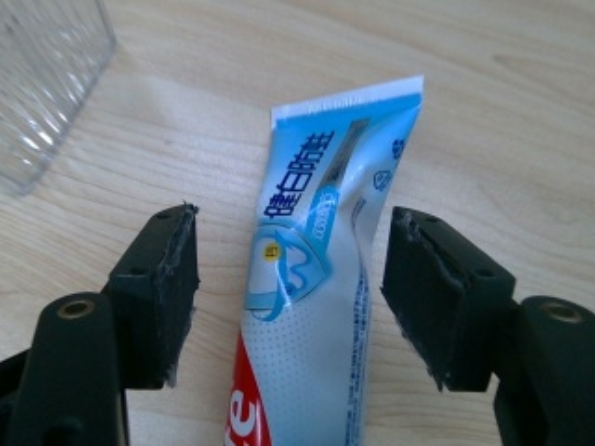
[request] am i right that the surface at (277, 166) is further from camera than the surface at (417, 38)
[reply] no
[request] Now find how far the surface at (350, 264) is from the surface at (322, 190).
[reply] It's about 2.4 centimeters.
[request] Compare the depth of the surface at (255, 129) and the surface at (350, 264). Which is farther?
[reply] The farther one is the surface at (255, 129).
